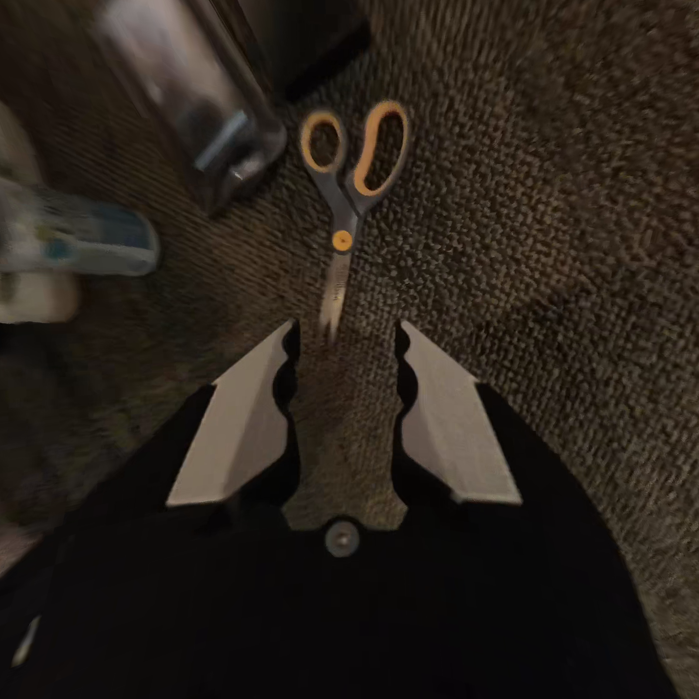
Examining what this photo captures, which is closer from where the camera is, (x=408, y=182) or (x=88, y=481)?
(x=408, y=182)

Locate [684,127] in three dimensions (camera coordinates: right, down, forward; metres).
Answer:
(0.176, -0.116, 0.155)

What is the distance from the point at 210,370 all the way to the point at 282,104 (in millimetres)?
278

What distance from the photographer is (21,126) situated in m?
0.29

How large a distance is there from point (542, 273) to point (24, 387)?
1.844 feet

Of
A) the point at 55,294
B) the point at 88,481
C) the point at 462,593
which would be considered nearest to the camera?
the point at 462,593

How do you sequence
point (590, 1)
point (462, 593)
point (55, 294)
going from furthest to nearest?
1. point (55, 294)
2. point (590, 1)
3. point (462, 593)

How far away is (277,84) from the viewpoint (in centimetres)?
20.6

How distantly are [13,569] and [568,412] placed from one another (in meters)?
0.49

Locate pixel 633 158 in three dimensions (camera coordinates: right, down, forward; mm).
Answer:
(155, -104, 162)

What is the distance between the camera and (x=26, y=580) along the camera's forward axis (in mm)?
246

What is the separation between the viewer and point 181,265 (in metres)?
0.27

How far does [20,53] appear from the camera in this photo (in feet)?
0.89

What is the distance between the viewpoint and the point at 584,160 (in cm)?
16.6

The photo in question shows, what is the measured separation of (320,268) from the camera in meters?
0.24

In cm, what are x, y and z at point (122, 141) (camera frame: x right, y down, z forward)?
(-19.5, -17.9, 25.9)

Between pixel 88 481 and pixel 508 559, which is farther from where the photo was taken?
pixel 88 481

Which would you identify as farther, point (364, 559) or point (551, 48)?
point (551, 48)

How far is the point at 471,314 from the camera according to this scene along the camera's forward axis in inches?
8.27

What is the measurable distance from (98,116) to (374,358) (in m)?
0.32

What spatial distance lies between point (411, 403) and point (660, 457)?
0.724ft

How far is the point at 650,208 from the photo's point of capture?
0.563ft
